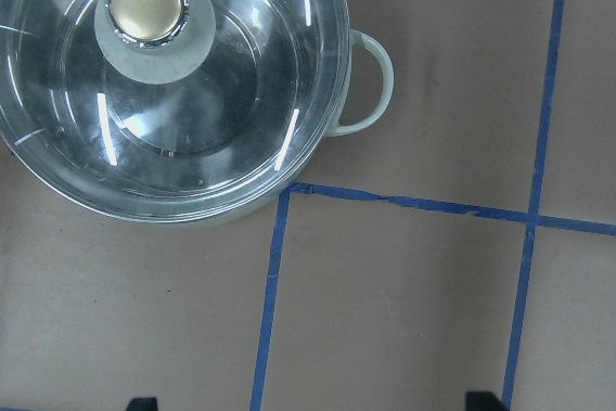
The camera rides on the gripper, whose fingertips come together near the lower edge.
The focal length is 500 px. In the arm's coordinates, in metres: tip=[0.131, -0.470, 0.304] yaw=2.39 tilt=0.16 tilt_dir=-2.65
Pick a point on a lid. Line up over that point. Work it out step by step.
Lid: pixel (166, 93)
Spot straight below the gripper: (268, 301)
Offset right in the picture ≈ -0.084 m
Offset up in the picture ≈ 0.178 m
Picture right, in the arm's axes = (cos(yaw), sin(yaw)) = (cos(2.39), sin(2.39)) = (-0.731, 0.683)
Picture up, in the arm's axes = (-sin(yaw), cos(yaw)) = (-0.683, -0.731)
Move = offset right · picture right + offset up · picture up = -0.084 · (-0.731, 0.683) + 0.178 · (-0.683, -0.731) = (-0.060, -0.187) m
Goal = tip + move = (0.131, -0.470) + (-0.060, -0.187) = (0.071, -0.657) m
Length of the move = √((-0.060)² + (-0.187)²) = 0.196 m
Lined up already (within 0.02 m)? 0.196 ≥ 0.02, so no
